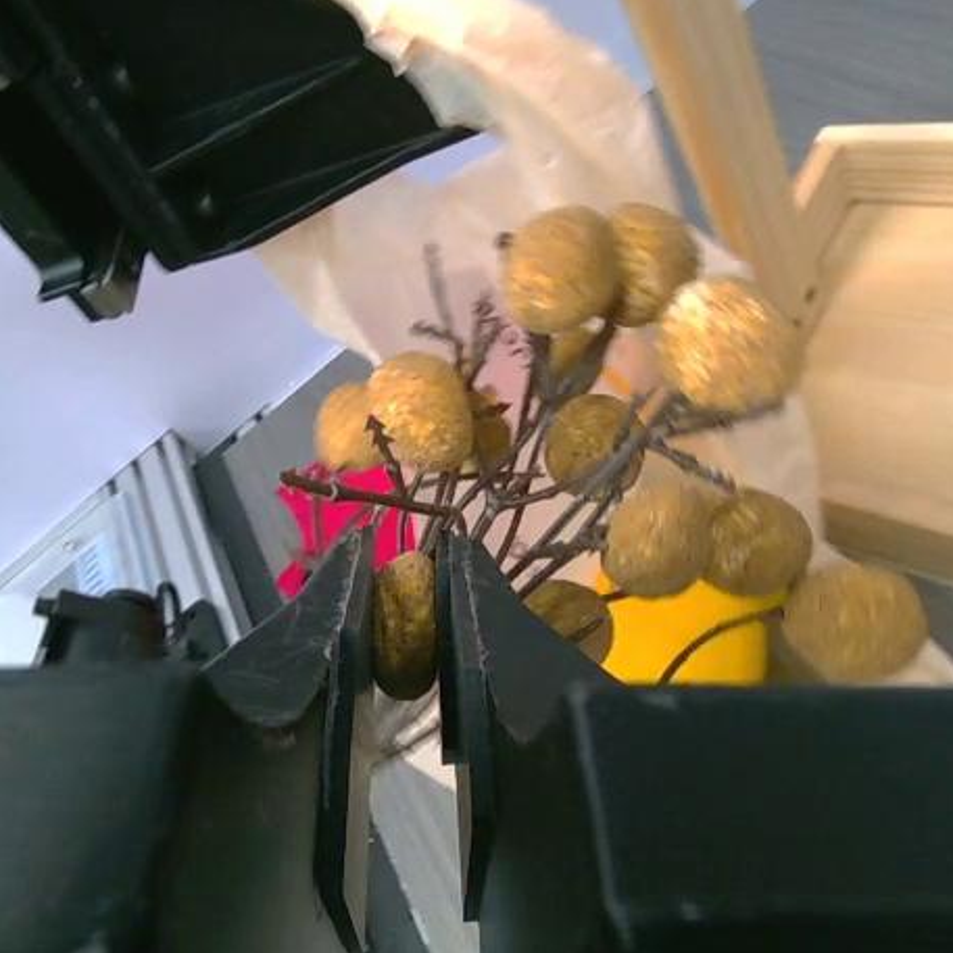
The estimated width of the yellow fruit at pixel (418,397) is 1.8 cm.
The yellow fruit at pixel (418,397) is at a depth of 14.4 cm.
